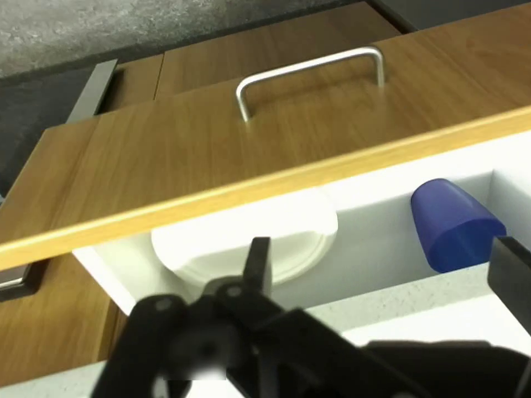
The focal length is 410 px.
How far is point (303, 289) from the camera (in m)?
0.381
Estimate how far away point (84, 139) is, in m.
0.309
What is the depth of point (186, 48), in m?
0.865
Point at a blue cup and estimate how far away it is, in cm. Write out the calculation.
Position in the image: (452, 226)
Endpoints: (416, 231), (491, 213)
Size in the image = √((491 − 416)² + (231 − 213)²) = 77 px
Physical size ≈ 6.4 cm
Depth = focal length × physical size / size in the image = 410 × 6.4 / 77 = 34.1 cm
